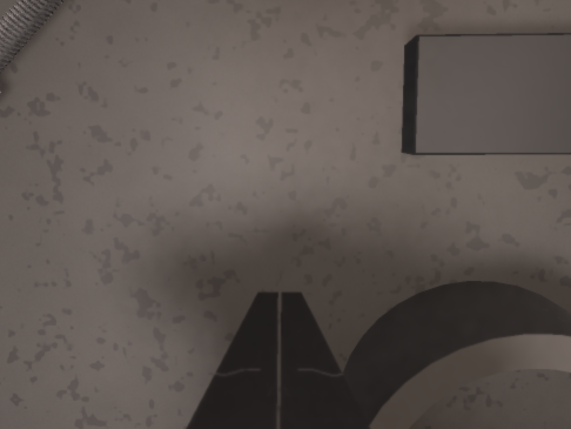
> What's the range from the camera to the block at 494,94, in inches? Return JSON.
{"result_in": 6.0}
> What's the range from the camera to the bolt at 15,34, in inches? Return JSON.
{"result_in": 6.4}
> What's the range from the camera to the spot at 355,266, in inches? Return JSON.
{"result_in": 7.1}
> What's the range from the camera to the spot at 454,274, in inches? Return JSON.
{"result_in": 7.1}
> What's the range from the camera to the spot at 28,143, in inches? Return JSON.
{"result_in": 7.0}
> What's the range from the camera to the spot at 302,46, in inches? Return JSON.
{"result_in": 6.7}
